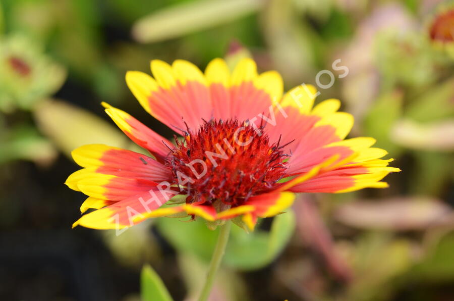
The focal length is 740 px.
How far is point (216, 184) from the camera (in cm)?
15.7
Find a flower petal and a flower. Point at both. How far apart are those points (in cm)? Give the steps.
Flower petal: pixel (119, 162), depth ≈ 15.9 cm
Flower: pixel (222, 149), depth ≈ 16.4 cm
Offset across the image ≈ 2.2 cm
Depth offset = 16.4 − 15.9 = 0.5 cm
Total distance = √(offset across the image² + depth offset²) = √(2.2² + 0.5²) = 2.3 cm
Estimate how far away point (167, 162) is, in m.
0.167
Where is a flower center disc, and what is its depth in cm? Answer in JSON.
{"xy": [226, 162], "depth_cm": 16.1}
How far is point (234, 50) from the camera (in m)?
0.198
